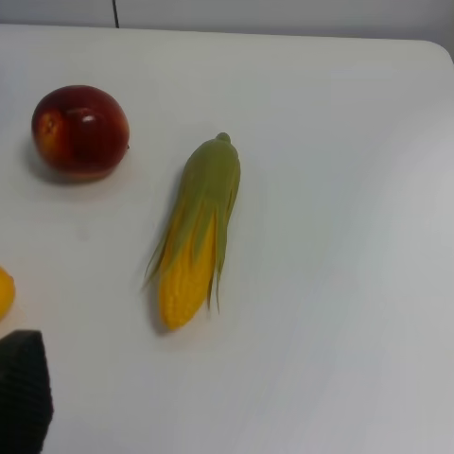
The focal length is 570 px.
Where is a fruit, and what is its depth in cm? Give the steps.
Location: (79, 130)
Edge pixels: (80, 86), (80, 178)
Size in pixels = 178 - 86 = 92 px
Physical size ~ 7.6 cm
Depth = focal length * physical size / size in pixels = 570 * 7.6 / 92 = 47.1 cm
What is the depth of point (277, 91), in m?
0.614
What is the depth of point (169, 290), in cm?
40.2
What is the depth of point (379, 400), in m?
0.399
